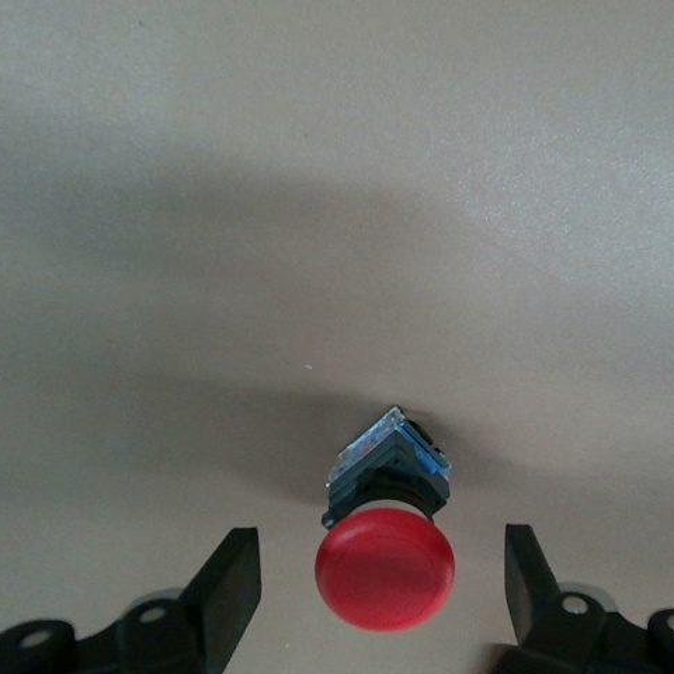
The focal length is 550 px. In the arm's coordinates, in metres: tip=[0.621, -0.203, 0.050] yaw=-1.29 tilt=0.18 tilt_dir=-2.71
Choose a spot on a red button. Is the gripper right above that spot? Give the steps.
Red button: pixel (386, 570)
Where the gripper would land: (383, 548)
Gap right in the image ~ 0.002 m
Gap up in the image ~ 0.006 m, ignoring height (the point only appears below the landing spot because of the viewpoint)
Image right, in the arm's axes = (cos(yaw), sin(yaw)) = (cos(-1.29), sin(-1.29)) = (0.277, -0.961)
Image up, in the arm's axes = (-sin(yaw), cos(yaw)) = (0.961, 0.277)
Move = gap right * image right + gap up * image up = 0.002 * (0.277, -0.961) + 0.006 * (0.961, 0.277) = (0.006, 0.000) m
Target = tip + move = (0.621, -0.203) + (0.006, 0.000) = (0.627, -0.203) m
Distance to move = sqrt(0.006**2 + 0.000**2) = 0.006 m
Lined up (within 0.02 m)? 0.006 < 0.02, so yes
